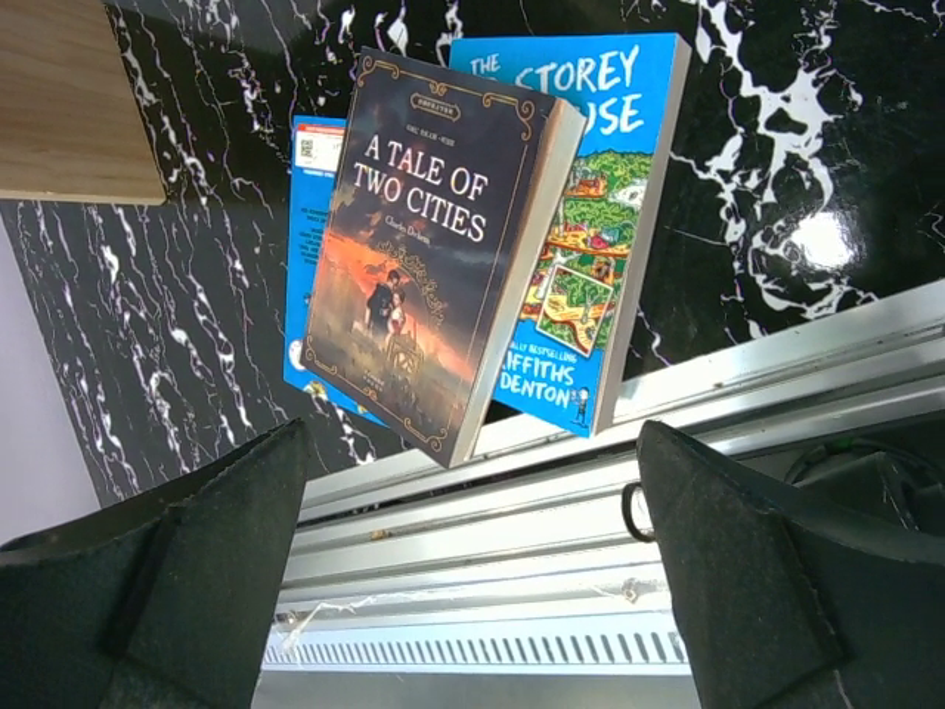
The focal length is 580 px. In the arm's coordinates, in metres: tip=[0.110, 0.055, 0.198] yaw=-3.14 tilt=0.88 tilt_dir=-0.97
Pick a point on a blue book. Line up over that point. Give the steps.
Blue book: pixel (563, 370)
Going straight down, the gripper lands at: (679, 343)
Offset right in the image: about -0.052 m
Offset up in the image: about -0.015 m
Image right, in the arm's axes = (cos(yaw), sin(yaw)) = (cos(-3.14), sin(-3.14)) = (-1.000, -0.002)
Image up, in the arm's axes = (-sin(yaw), cos(yaw)) = (0.002, -1.000)
Move = offset right * image right + offset up * image up = -0.052 * (-1.000, -0.002) + (-0.015) * (0.002, -1.000) = (0.052, 0.015) m
Goal = tip + move = (0.110, 0.055) + (0.052, 0.015) = (0.162, 0.070) m
Length of the move = sqrt(0.052^2 + 0.015^2) = 0.054 m
Already lined up (within 0.02 m)? 0.054 >= 0.02, so no
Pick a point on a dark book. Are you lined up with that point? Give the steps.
Dark book: pixel (458, 158)
Going straight down, the gripper lands at: (679, 343)
Offset right in the image: about -0.103 m
Offset up in the image: about 0.096 m
Image right, in the arm's axes = (cos(yaw), sin(yaw)) = (cos(-3.14), sin(-3.14)) = (-1.000, -0.002)
Image up, in the arm's axes = (-sin(yaw), cos(yaw)) = (0.002, -1.000)
Move = offset right * image right + offset up * image up = -0.103 * (-1.000, -0.002) + 0.096 * (0.002, -1.000) = (0.103, -0.096) m
Goal = tip + move = (0.110, 0.055) + (0.103, -0.096) = (0.213, -0.041) m
Length of the move = sqrt(0.103^2 + (-0.096)^2) = 0.141 m
Lined up (within 0.02 m)? 0.141 >= 0.02, so no
